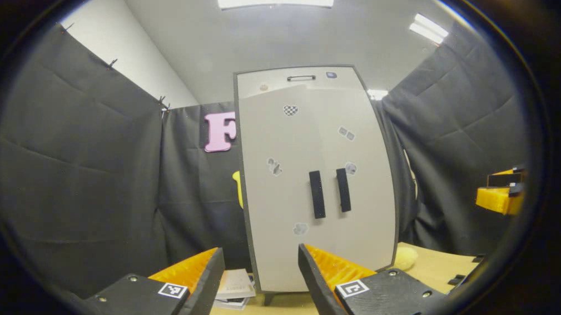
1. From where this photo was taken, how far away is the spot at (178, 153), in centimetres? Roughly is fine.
109
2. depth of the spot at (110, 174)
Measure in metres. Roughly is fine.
0.57
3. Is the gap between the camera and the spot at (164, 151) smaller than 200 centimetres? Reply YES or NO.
YES.
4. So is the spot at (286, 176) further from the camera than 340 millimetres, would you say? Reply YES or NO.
YES.
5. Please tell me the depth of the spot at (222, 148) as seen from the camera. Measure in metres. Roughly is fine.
1.17
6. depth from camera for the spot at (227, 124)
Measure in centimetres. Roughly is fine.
124
